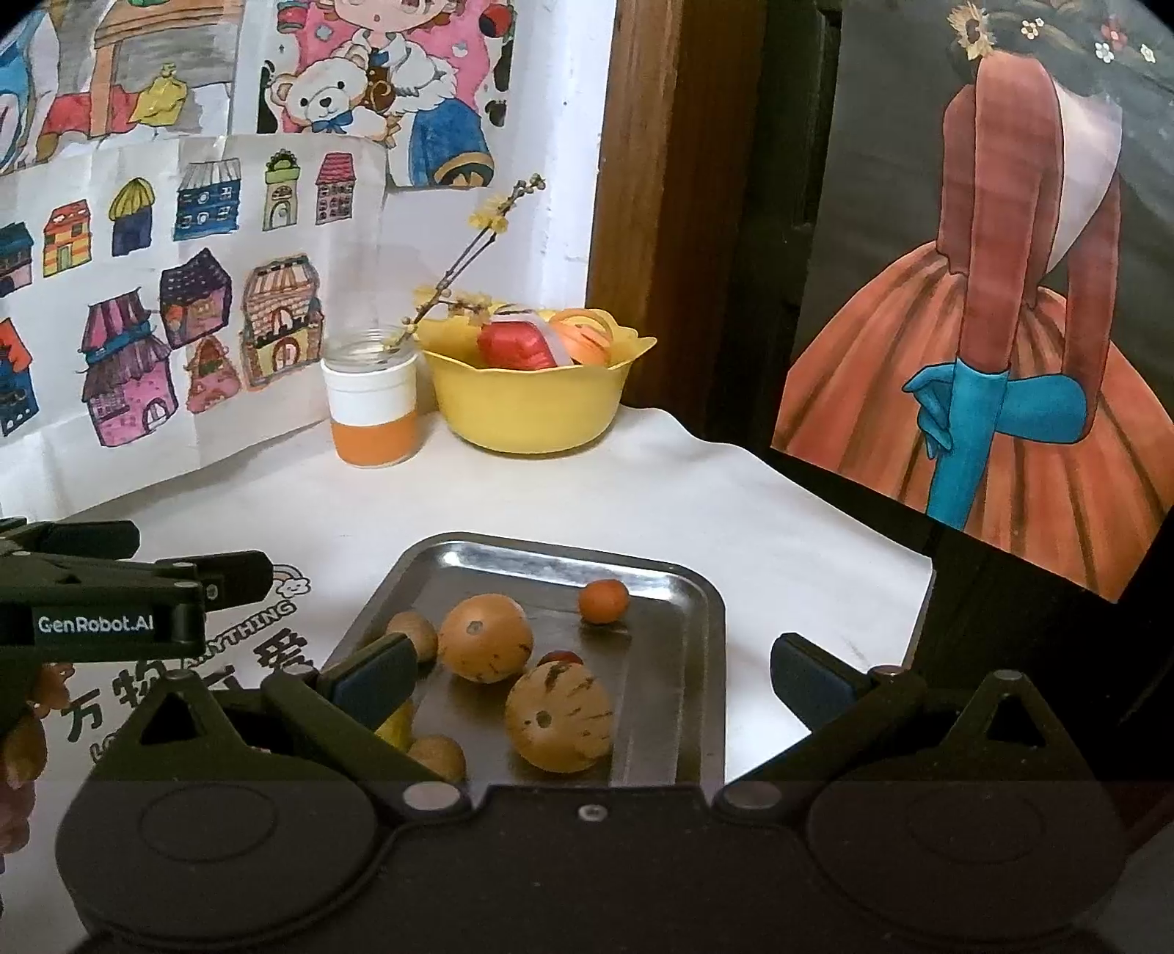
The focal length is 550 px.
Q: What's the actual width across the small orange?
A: 30 mm
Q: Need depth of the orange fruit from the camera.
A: 503 mm
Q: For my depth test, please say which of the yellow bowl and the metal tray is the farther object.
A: The yellow bowl
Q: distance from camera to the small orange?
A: 316 mm
